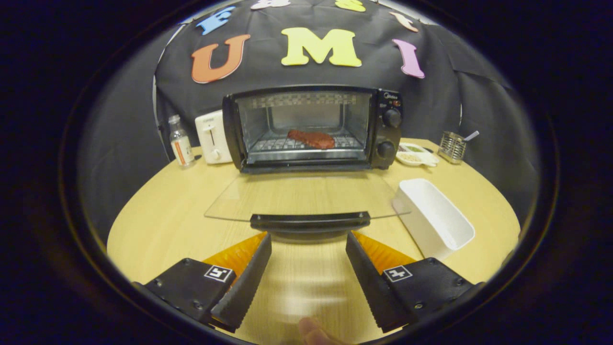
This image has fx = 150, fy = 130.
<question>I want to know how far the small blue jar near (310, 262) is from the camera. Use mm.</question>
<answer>not in the image</answer>
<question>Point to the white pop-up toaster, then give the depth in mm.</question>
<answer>(211, 136), 326 mm</answer>
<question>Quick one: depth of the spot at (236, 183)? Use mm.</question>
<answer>294</answer>
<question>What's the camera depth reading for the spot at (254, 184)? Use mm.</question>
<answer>294</answer>
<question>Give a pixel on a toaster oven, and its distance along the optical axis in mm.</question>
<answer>(311, 127), 467 mm</answer>
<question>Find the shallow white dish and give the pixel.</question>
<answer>(415, 154)</answer>
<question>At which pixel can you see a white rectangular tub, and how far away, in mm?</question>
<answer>(433, 215), 179 mm</answer>
